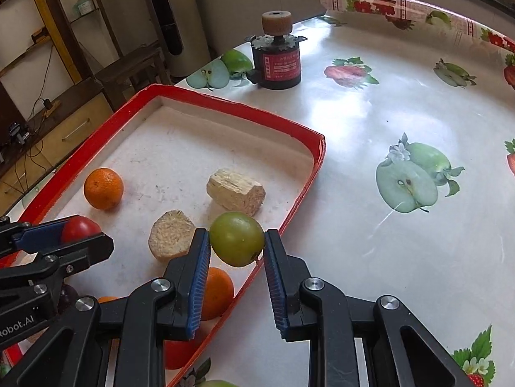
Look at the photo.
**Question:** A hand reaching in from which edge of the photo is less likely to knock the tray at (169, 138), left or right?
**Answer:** right

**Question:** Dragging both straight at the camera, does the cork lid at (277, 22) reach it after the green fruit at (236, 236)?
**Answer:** yes

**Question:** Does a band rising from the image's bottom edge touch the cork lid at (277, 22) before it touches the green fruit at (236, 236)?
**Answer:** no

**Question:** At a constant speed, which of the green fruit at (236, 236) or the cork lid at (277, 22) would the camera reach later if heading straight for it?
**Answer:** the cork lid

